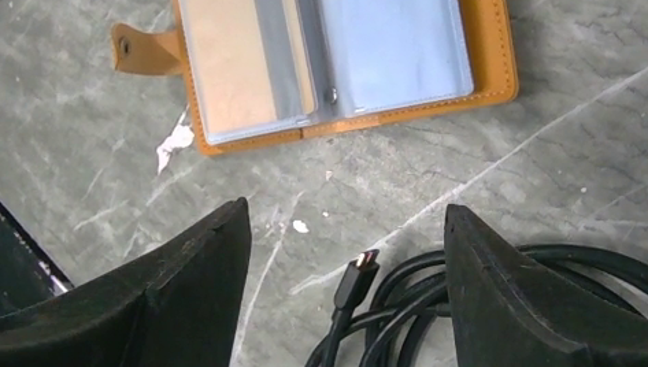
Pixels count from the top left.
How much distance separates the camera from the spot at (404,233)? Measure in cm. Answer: Roughly 25 cm
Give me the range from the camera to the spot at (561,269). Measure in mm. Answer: Roughly 209 mm
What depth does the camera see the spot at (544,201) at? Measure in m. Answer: Roughly 0.21 m
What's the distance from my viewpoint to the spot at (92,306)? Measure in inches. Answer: Roughly 3 in
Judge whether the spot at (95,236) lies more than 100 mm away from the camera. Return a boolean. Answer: True
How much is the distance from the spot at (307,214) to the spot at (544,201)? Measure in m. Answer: Roughly 0.11 m
